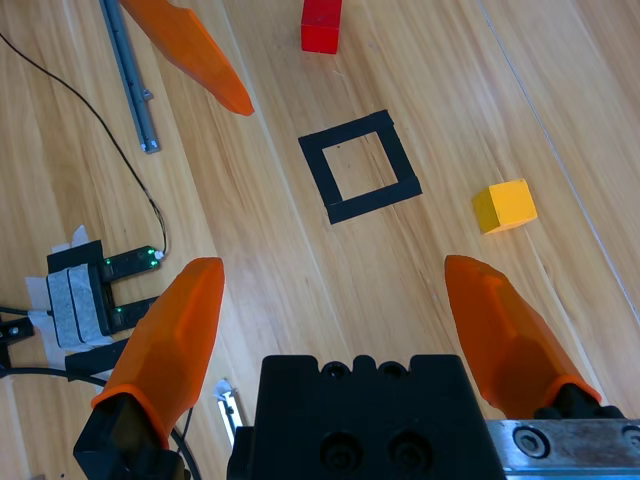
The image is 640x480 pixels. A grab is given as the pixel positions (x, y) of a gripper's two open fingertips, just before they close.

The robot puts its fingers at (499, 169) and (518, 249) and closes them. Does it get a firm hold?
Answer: Yes

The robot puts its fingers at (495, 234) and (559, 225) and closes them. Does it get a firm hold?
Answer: No

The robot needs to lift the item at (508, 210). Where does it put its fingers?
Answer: [[493, 176], [504, 246]]

